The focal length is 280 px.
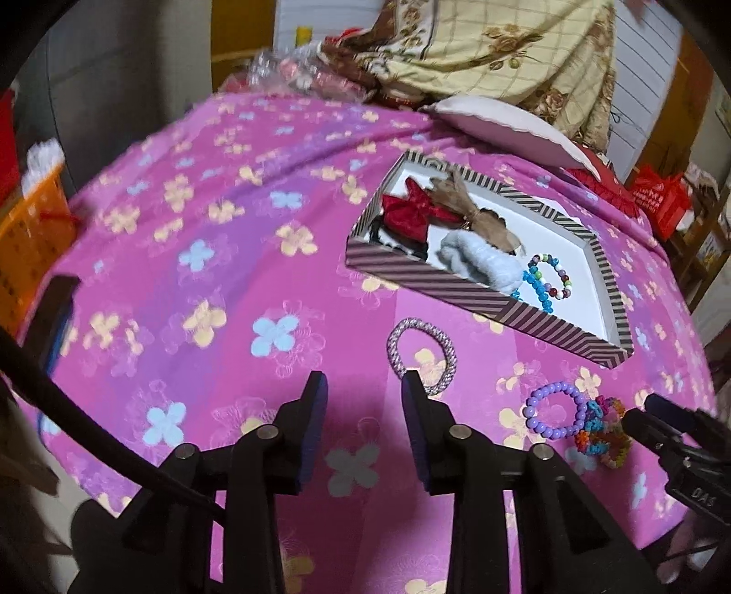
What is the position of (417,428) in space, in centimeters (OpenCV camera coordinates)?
(1.7, 4.0, 8.6)

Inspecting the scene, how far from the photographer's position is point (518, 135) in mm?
434

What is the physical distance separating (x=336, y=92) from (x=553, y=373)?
2.842 ft

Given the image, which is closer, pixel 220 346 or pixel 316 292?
pixel 220 346

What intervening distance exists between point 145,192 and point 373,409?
0.43 metres

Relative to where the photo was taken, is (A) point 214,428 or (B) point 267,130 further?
(B) point 267,130

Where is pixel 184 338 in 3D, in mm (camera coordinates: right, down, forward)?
(-144, 25, 189)

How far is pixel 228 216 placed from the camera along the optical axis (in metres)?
0.28

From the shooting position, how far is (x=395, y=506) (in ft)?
0.48

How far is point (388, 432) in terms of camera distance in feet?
0.58

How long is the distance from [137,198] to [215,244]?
21.1 cm

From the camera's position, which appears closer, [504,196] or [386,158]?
[504,196]

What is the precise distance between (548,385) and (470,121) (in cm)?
49.6

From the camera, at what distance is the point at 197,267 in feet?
0.76

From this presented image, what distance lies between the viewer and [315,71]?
0.64 m

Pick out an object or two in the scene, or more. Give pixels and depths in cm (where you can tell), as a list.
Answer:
- pink-white woven bracelet [421,354]
- purple bead bracelet [554,411]
- striped box [484,303]: 22.8 cm

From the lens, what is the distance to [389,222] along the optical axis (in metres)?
0.27

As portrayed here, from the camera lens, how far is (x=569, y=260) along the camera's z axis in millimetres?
323
